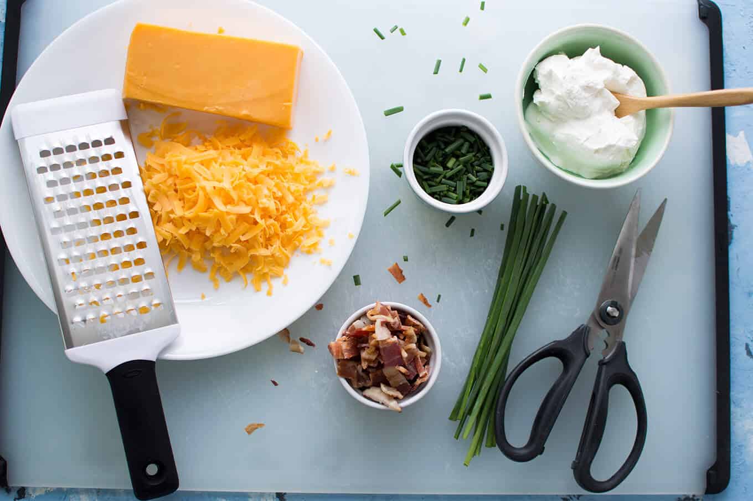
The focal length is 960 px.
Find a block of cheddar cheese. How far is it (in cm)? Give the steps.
Pixel: (213, 73)
Edge pixels: (127, 60), (296, 88)
Apparent span = √((296 − 127)² + (88 − 60)²) = 171 px
Physical span ≈ 11.5 cm
Depth = focal length × physical span / apparent span = 960 × 11.5 / 171 = 64.6 cm
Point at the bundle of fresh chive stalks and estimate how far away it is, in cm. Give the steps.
Pixel: (506, 315)
Edge pixels: (465, 464), (542, 195)
Apparent span = √((542 − 465)² + (464 − 195)²) = 280 px
Physical span ≈ 19.8 cm
Depth = focal length × physical span / apparent span = 960 × 19.8 / 280 = 67.9 cm
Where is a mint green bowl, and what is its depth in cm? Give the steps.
Pixel: (617, 54)
Edge pixels: (556, 31), (655, 164)
Apparent span = √((655 − 556)² + (164 − 31)²) = 166 px
Physical span ≈ 11.4 cm
Depth = focal length × physical span / apparent span = 960 × 11.4 / 166 = 65.9 cm
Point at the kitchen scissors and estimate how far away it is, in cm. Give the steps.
Pixel: (608, 367)
Edge pixels: (573, 475), (639, 190)
Apparent span = √((639 − 573)² + (475 − 190)²) = 293 px
Physical span ≈ 20.1 cm
Depth = focal length × physical span / apparent span = 960 × 20.1 / 293 = 65.9 cm
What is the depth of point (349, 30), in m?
0.708
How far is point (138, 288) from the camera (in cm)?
63.5
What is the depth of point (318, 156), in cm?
67.1
